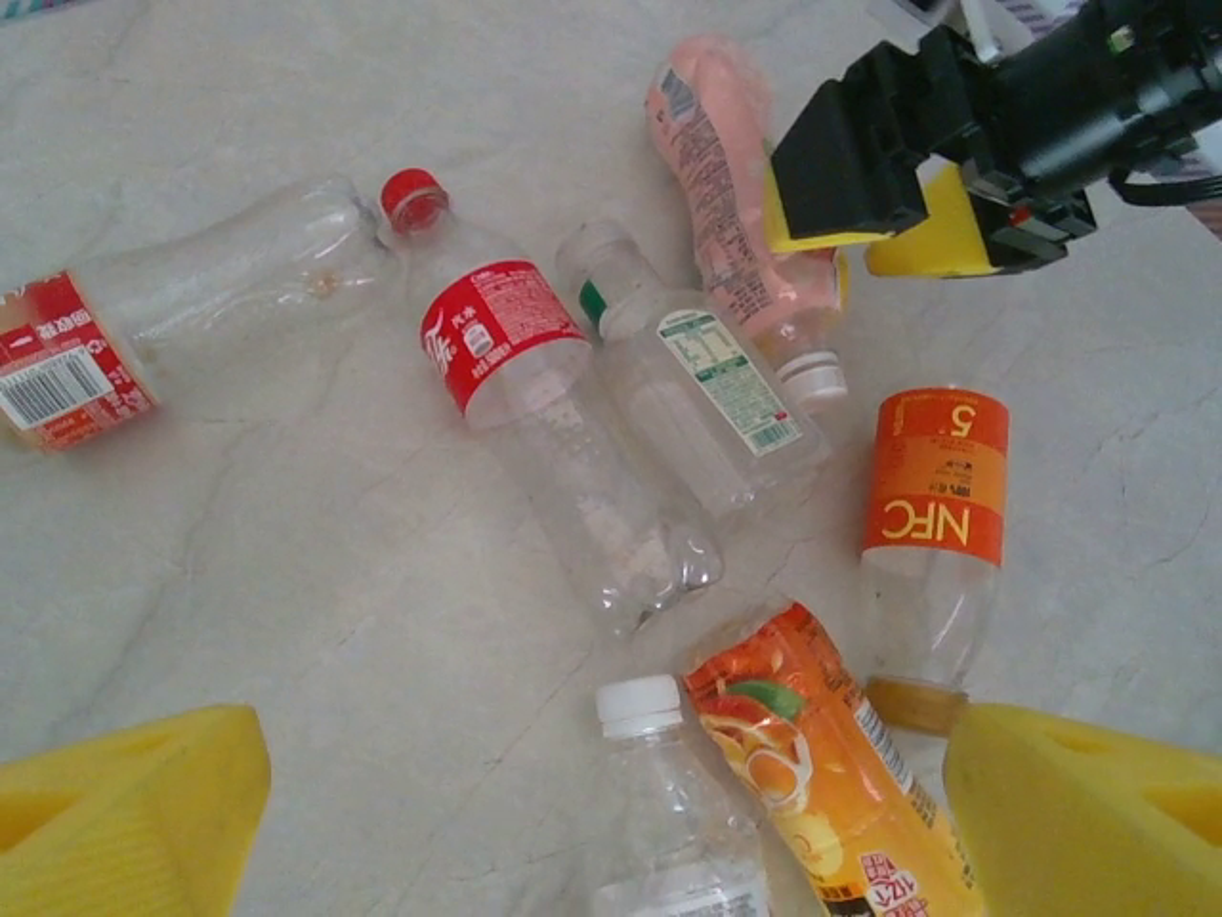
If you cropped rows off the top of the photo one at a time, which of the white cap at (640, 707) or the red label at (505, 337) would disappear first?
the red label
Trimming one side off the image so that the orange NFC label at (930, 524) stays in, which side goes, the left or right?
left
If I tell you to grab whichever is farther left in the image, which do you take, the red label at (505, 337) or the orange NFC label at (930, 524)?
the red label
